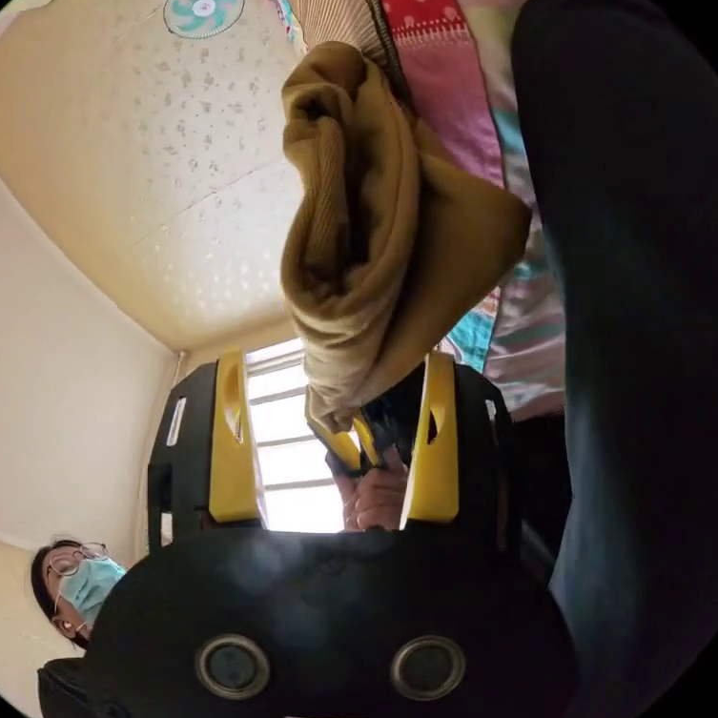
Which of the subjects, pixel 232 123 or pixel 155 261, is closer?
pixel 232 123

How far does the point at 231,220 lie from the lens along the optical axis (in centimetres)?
171.5

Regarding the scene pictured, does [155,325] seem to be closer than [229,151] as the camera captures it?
No

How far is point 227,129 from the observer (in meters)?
1.149

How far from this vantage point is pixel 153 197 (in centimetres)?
136.8

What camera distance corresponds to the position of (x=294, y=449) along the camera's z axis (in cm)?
223.8

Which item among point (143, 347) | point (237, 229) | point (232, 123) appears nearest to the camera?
point (232, 123)

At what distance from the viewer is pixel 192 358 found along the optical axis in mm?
2840

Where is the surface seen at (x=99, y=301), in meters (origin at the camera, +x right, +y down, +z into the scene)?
(-2.726, -0.606, 1.902)

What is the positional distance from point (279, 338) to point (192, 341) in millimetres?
1211

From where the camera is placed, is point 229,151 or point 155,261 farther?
point 155,261

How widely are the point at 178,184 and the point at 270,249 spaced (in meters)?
0.908

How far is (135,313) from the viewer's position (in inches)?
87.96

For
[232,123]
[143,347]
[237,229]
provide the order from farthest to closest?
1. [143,347]
2. [237,229]
3. [232,123]

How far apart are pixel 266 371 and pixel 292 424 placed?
29.28 inches

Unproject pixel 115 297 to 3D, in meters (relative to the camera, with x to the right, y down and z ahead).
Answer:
(-2.555, -0.648, 2.003)

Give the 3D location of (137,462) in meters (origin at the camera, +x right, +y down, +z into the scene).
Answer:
(-2.306, 1.129, 2.049)

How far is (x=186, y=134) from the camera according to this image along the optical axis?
3.583 feet

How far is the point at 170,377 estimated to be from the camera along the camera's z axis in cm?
274.1

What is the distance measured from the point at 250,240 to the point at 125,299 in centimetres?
161.7

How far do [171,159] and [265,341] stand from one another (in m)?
1.886

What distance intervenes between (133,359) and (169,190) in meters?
1.947

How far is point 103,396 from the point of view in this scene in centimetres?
183.6
